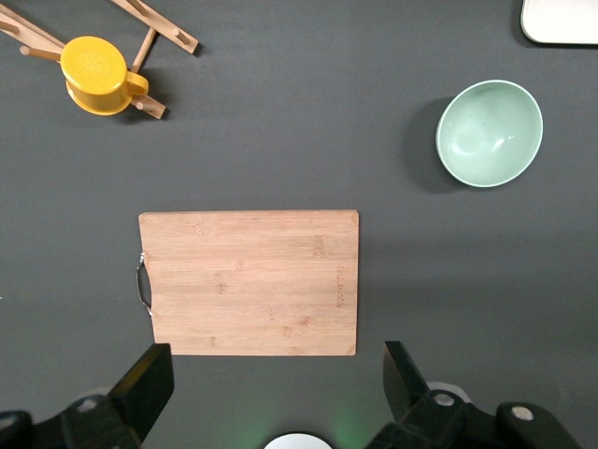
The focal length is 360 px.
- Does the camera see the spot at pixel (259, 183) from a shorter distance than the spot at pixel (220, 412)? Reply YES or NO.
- YES
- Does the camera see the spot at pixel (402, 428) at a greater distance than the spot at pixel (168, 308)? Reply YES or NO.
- NO
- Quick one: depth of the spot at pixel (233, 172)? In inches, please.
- Roughly 21 inches.
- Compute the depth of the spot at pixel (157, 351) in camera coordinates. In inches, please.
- Its depth is about 6 inches.
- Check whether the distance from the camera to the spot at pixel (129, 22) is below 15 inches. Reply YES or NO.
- NO
